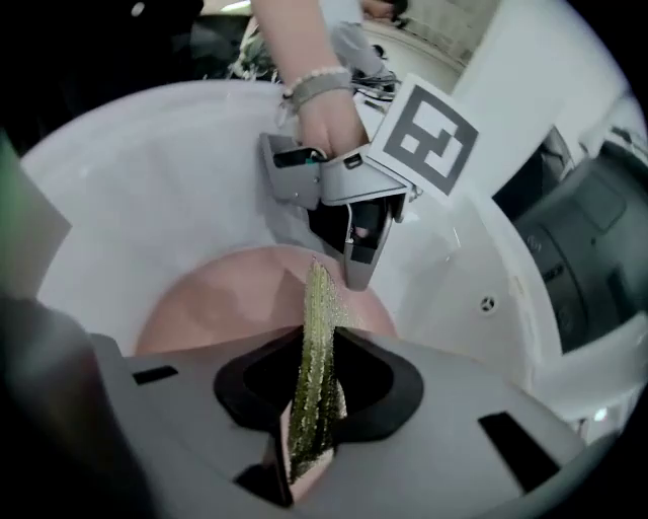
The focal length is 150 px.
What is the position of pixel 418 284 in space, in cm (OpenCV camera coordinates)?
(14.7, 5.1, 21.2)

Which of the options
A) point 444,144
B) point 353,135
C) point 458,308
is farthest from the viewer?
point 458,308

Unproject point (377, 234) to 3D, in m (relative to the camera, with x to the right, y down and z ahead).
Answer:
(0.041, -0.014, 0.115)

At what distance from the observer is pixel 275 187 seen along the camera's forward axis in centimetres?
12.0

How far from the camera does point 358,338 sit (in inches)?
3.28

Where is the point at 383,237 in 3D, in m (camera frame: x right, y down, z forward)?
(0.046, -0.011, 0.113)

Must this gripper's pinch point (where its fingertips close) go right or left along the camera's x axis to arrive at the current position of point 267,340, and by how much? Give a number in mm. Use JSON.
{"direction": "left", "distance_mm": 27}

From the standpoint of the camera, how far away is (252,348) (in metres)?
0.068

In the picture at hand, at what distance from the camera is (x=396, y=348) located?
0.067 metres

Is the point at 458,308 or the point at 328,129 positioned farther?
the point at 458,308

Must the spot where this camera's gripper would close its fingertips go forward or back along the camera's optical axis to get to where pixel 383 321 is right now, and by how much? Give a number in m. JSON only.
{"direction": "forward", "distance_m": 0.063}

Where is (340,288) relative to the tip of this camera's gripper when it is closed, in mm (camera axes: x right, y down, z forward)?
(26, -9, 71)

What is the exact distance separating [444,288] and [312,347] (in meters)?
0.193

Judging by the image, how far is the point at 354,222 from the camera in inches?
4.65

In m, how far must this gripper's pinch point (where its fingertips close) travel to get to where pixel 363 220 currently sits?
0.086

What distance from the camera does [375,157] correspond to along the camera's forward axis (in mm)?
69

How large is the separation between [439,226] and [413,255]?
0.061m

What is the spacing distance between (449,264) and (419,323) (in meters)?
0.097

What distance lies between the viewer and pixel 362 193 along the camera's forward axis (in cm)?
8.4

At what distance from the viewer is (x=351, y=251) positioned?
0.431 feet

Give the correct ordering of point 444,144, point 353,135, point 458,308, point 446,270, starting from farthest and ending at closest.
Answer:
1. point 446,270
2. point 458,308
3. point 353,135
4. point 444,144

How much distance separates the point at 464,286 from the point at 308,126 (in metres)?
0.239

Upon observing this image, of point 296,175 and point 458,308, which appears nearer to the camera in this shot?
point 296,175

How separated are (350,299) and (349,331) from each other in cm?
8.9

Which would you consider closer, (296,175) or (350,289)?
(296,175)

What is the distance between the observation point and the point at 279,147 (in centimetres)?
11.2

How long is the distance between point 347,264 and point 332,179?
81 mm
